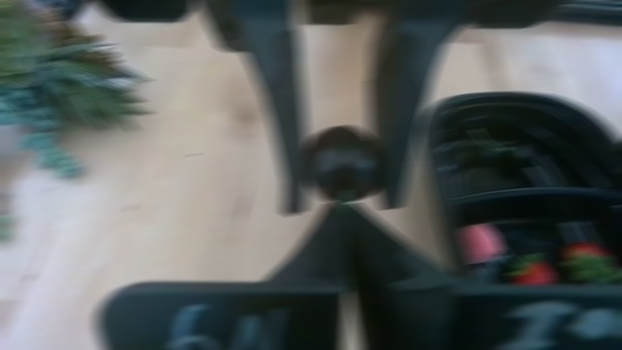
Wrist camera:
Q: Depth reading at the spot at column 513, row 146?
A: 282 mm
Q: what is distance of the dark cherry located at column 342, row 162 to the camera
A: 103 mm
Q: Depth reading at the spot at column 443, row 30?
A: 97 mm
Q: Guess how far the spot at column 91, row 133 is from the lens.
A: 277 mm
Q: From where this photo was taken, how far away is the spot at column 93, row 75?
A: 258 mm
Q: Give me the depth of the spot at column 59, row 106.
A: 252 mm
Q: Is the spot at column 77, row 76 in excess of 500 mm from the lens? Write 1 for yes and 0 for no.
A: 0
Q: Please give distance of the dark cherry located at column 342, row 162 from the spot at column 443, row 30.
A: 51 mm
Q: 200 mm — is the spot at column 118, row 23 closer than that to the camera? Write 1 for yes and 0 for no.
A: 0
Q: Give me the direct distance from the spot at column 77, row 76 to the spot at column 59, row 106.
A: 32 mm
